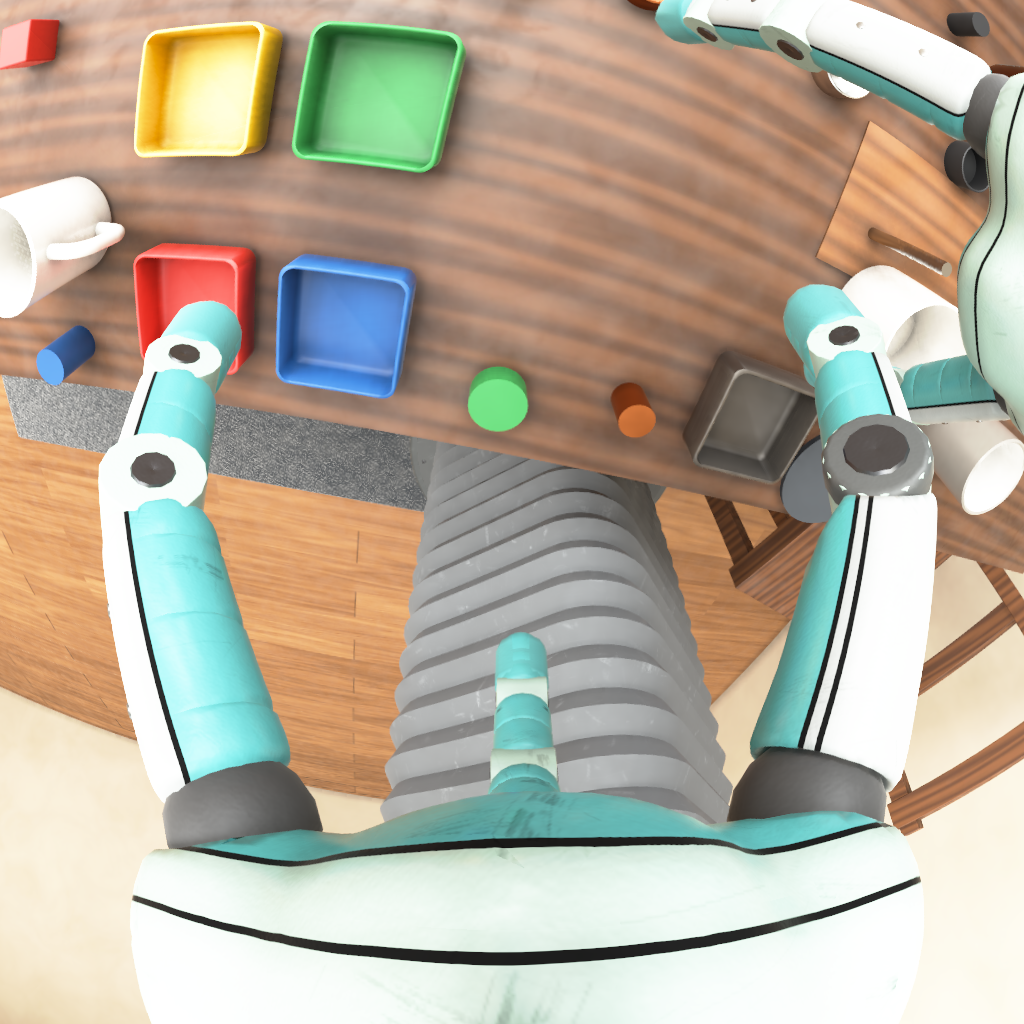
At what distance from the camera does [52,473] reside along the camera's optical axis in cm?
133.7

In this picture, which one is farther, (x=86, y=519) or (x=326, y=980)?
(x=86, y=519)

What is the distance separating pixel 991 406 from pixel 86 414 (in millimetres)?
1756

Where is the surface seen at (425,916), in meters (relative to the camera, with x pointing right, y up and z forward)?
(-0.005, -0.022, 0.023)

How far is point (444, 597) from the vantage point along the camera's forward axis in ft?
1.94

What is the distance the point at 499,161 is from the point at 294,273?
15.8cm

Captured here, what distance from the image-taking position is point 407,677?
0.54 meters

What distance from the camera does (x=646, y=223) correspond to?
0.32 m

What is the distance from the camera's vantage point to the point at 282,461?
4.325 feet

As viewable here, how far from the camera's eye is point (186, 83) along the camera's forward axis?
228 mm

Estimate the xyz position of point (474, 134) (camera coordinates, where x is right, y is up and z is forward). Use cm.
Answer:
(-2.4, 23.8, 27.8)

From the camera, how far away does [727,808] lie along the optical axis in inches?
18.96

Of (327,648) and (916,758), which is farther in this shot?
(327,648)

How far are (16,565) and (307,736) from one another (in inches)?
66.43

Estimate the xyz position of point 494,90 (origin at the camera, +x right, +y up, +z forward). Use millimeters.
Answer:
(-11, 261, 258)

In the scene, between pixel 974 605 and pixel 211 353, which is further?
pixel 974 605

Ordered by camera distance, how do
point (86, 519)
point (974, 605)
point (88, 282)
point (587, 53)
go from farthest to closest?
point (86, 519) → point (974, 605) → point (88, 282) → point (587, 53)

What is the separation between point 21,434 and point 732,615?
8.387 ft

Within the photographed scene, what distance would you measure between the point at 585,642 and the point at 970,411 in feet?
1.28

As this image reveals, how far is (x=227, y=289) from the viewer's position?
1.094ft

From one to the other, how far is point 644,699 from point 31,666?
12.090ft

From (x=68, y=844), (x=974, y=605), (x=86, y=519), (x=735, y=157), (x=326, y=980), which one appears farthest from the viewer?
(x=68, y=844)

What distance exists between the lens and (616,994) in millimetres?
19
